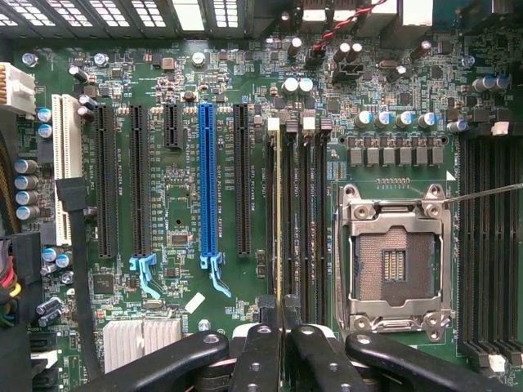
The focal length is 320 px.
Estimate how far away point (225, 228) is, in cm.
20.0
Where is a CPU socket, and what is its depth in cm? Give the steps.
Location: (393, 244)
Edge pixels: (393, 200), (393, 331)
Size in pixels = 331 - 200 = 131 px
True size ~ 8.3 cm
Depth = focal length * true size / size in pixels = 320 * 8.3 / 131 = 20.3 cm
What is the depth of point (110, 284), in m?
0.197
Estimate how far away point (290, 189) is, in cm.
19.9
